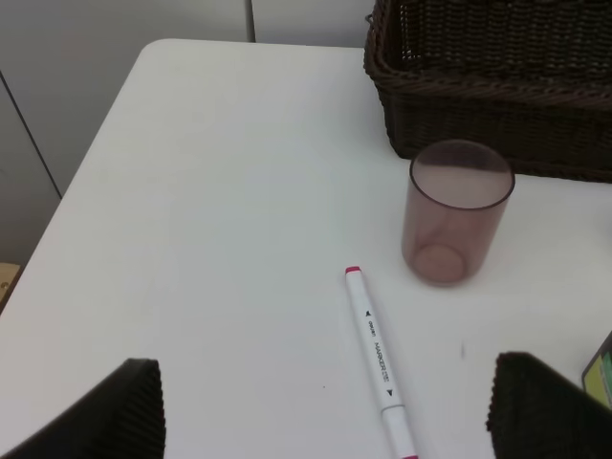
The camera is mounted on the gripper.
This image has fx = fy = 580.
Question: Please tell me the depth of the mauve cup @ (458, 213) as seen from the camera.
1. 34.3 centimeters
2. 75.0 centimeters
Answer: 1.

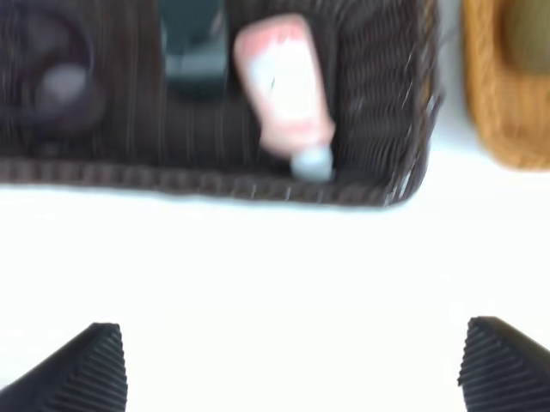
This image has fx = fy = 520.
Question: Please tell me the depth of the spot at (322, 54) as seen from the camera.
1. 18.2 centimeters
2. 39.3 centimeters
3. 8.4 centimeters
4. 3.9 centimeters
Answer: 2.

